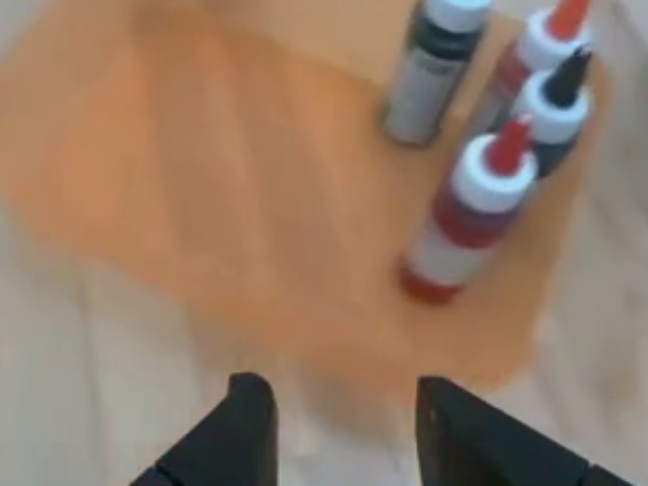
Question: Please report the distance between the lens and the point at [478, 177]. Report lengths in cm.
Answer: around 26.8 cm

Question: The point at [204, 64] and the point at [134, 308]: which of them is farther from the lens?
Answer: the point at [204, 64]

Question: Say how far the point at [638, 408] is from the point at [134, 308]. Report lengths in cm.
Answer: around 24.1 cm

